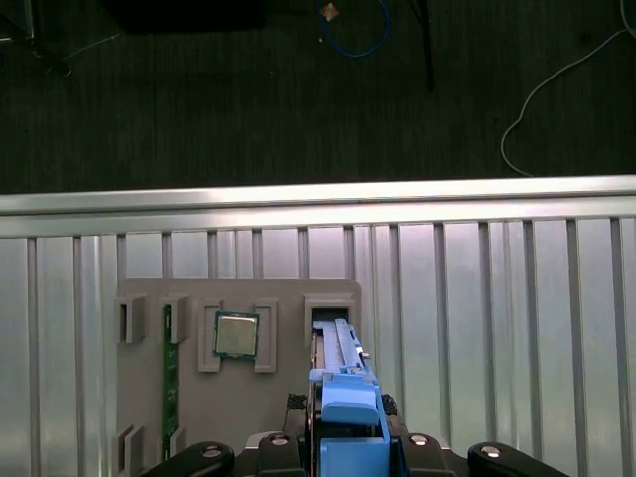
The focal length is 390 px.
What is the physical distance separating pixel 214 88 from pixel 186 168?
0.25 meters

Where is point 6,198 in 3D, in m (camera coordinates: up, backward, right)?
(0.039, -0.339, -0.272)

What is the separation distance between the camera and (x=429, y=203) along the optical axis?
13.64 inches

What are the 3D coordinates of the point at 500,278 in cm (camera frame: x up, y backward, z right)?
(-3.1, -34.4, 16.0)

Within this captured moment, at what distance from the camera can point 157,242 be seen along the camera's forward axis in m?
0.34

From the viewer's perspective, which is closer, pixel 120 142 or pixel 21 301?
pixel 21 301

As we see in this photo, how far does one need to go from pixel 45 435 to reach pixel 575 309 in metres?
0.47

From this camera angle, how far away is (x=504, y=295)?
34.3 cm

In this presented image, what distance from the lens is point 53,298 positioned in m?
0.34

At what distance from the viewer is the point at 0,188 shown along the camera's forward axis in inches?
45.77

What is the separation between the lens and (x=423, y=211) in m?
0.35

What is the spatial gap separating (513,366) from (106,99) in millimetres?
1274

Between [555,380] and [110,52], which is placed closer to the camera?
[555,380]

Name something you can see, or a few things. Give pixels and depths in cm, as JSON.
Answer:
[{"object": "green memory stick", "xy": [168, 373], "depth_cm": 31.1}, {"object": "small square silver chip", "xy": [237, 335], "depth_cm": 31.8}]

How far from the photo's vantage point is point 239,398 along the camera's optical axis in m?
0.33

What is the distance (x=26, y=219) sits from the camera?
1.112ft

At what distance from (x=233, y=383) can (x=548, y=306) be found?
0.921ft
